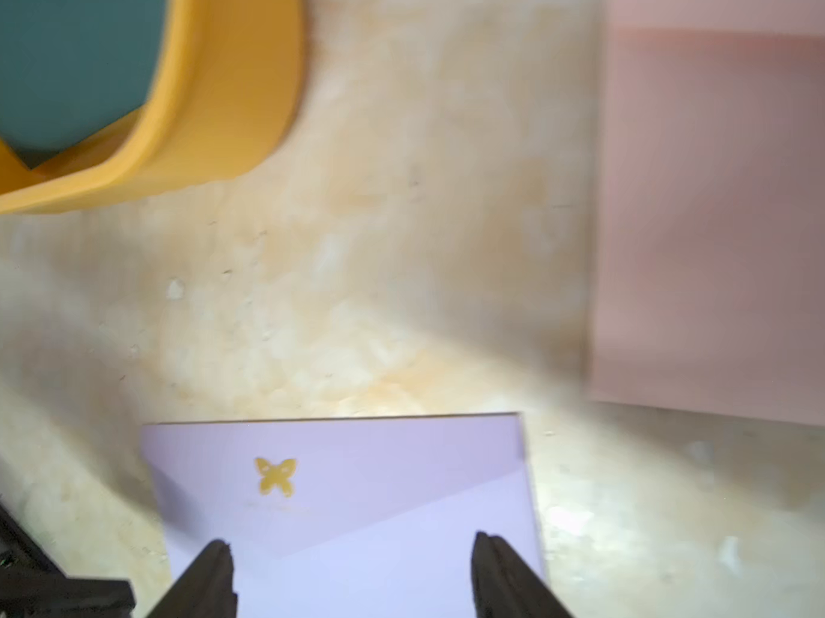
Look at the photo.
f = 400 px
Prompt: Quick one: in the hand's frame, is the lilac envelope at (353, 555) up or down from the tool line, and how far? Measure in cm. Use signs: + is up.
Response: -7.7

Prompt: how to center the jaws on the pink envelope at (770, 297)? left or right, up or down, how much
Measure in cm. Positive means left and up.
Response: [-10.3, +4.9]

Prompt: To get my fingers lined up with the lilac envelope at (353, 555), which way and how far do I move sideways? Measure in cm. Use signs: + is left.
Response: +0.1

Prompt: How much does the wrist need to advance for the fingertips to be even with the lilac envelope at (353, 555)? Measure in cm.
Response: 5.7

